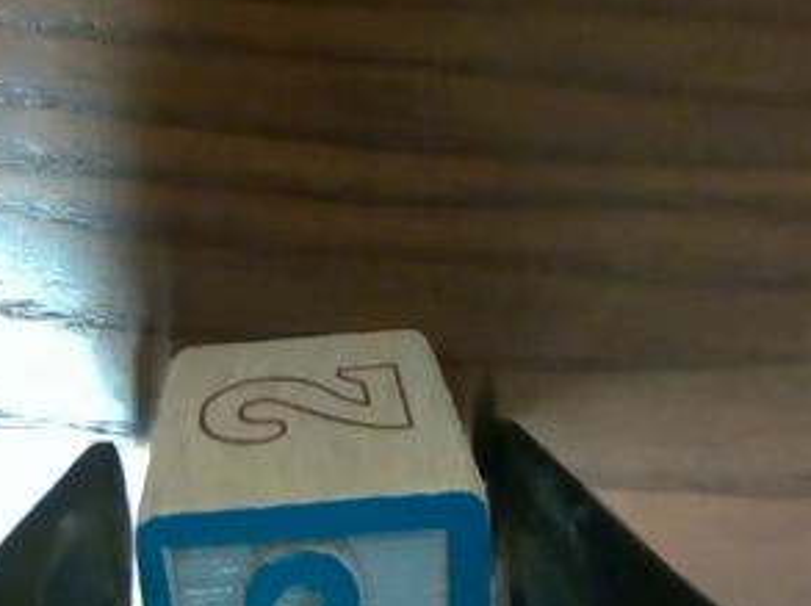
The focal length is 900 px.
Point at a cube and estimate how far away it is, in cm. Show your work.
Pixel: (311, 532)
Edge pixels: (142, 509), (485, 509)
Size in the image = 485 - 142 = 343 px
Real size ~ 2.8 cm
Distance = focal length * real size / size in the image = 900 * 2.8 / 343 = 7.3 cm
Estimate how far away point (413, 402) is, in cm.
8.7
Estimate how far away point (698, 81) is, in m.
0.096
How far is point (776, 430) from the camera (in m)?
0.108
